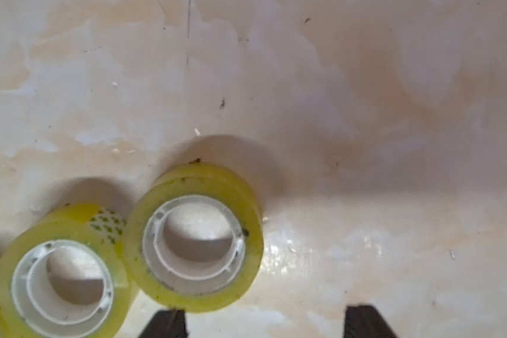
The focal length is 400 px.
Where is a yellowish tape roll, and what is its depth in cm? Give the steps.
Pixel: (195, 275)
Edge pixels: (145, 194), (250, 284)
Size in the image = sqrt((250 - 145)**2 + (284 - 194)**2) = 138 px
Physical size ~ 4.9 cm
Distance from the camera = focal length * physical size / size in the image = 400 * 4.9 / 138 = 14.2 cm
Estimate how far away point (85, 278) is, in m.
0.16
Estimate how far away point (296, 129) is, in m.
0.16
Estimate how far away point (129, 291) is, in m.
0.14
